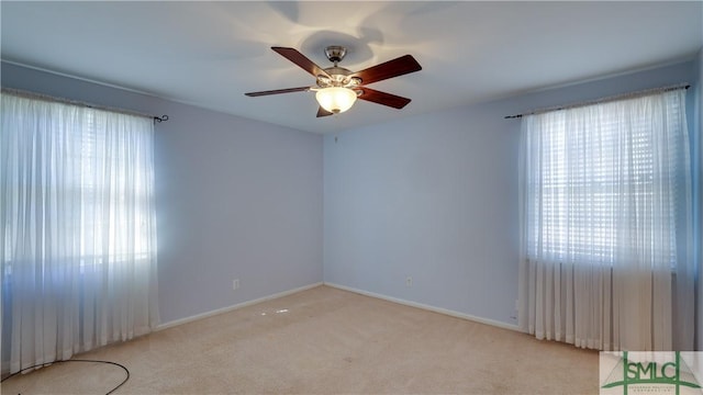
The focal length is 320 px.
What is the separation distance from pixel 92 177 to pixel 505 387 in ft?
12.7

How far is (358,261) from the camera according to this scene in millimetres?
4816

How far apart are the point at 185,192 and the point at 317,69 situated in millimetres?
2482

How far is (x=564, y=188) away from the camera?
3018mm

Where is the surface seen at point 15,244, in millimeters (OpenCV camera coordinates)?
(-2637, 367, 2510)

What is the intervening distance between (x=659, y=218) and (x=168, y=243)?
4.59m

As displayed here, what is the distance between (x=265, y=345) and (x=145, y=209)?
1807mm

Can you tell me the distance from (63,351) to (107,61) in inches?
96.4

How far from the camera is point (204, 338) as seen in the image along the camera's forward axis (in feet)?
10.4

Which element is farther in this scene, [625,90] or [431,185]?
[431,185]

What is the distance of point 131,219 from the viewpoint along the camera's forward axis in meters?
3.12

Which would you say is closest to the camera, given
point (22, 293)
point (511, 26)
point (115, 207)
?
point (511, 26)

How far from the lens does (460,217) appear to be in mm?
3779

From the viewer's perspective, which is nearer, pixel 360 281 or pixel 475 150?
pixel 475 150

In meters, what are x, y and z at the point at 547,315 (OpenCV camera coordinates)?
(1.89, 1.14, 3.08)

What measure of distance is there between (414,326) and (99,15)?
3.68m

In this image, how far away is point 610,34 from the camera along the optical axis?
2.12 m

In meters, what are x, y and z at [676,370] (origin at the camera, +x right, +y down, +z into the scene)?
(2.55, 1.36, 2.51)

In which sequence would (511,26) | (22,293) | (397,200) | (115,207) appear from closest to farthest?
(511,26)
(22,293)
(115,207)
(397,200)

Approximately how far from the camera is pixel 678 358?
2.54m

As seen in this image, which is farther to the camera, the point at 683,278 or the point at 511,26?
the point at 683,278

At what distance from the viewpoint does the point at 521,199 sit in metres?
3.25

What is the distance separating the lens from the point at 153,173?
3.27 m
